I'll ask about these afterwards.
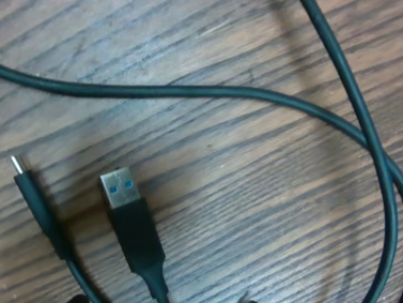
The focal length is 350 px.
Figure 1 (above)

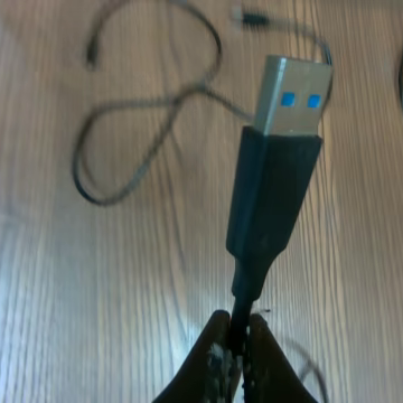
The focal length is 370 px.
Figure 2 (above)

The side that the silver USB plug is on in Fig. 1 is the left.
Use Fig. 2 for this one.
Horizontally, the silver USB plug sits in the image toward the right.
